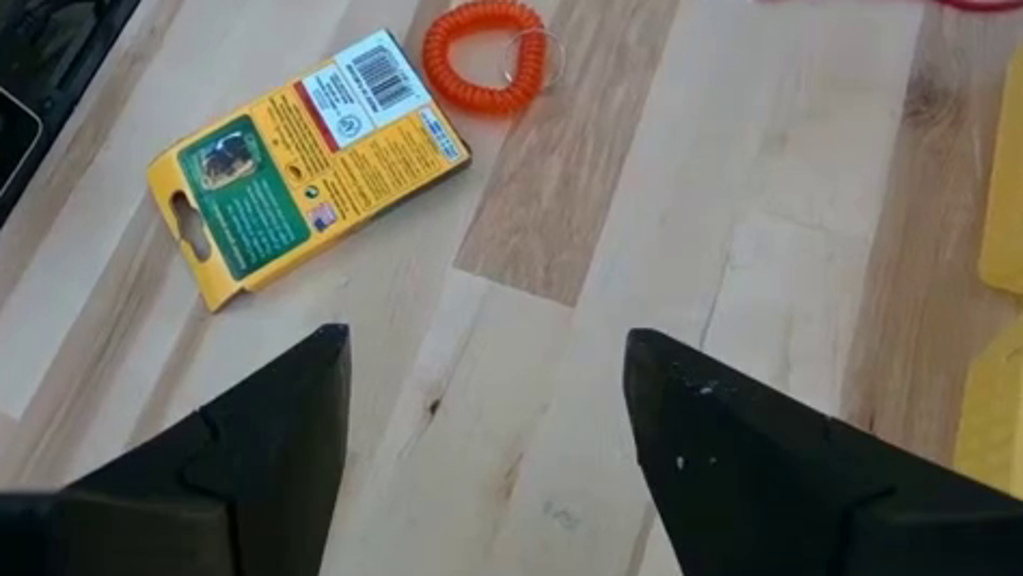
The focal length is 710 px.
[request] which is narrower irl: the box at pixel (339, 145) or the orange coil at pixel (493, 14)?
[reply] orange coil
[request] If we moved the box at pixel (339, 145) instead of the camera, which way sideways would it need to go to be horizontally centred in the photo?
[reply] right
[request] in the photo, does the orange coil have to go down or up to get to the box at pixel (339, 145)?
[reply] down
